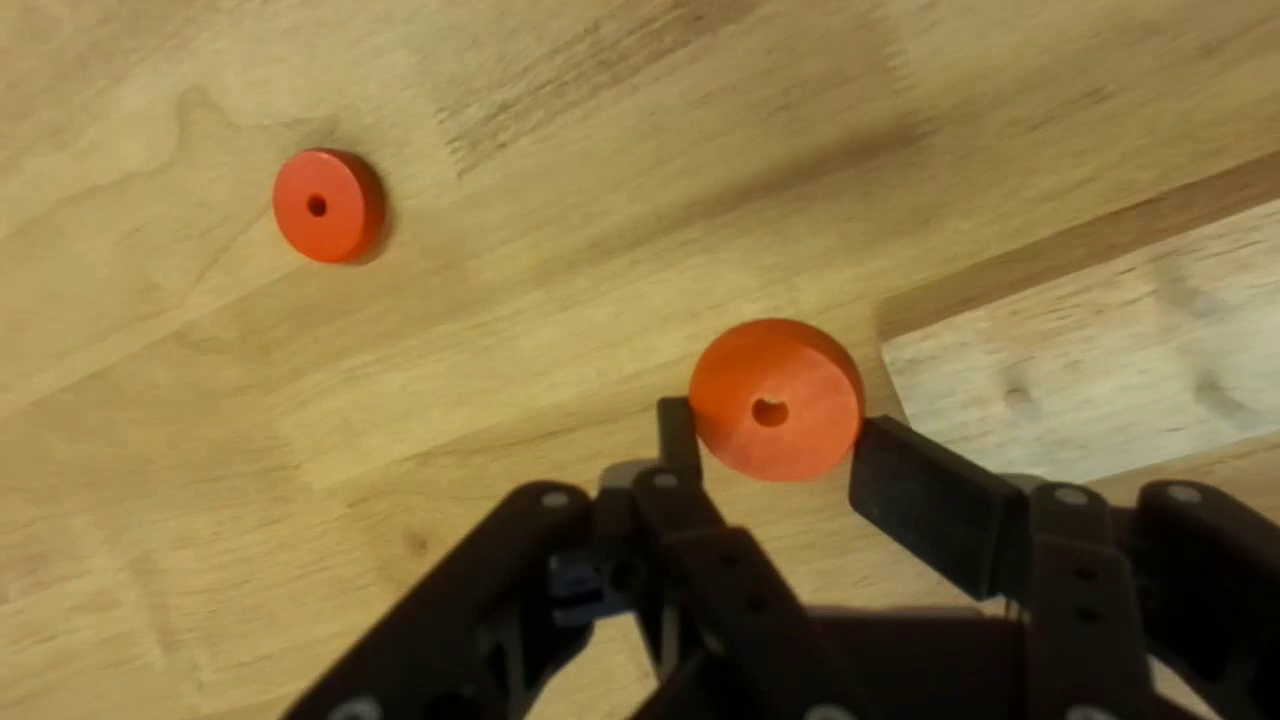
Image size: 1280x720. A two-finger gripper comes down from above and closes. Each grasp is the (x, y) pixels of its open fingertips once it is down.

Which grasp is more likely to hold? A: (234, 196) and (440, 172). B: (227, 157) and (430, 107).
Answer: A

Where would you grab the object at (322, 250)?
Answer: [[326, 114], [347, 292]]

